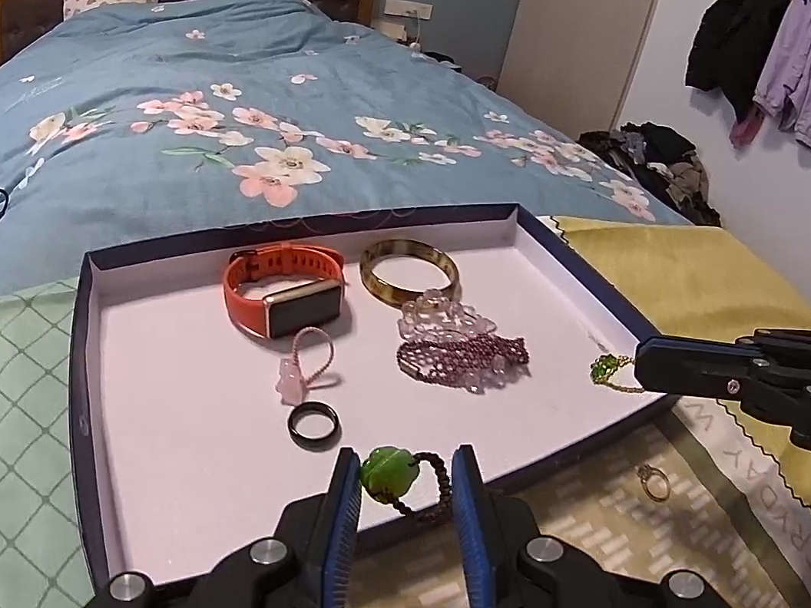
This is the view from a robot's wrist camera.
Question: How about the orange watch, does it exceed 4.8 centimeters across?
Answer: yep

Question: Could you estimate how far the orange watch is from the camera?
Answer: 22.4 centimeters

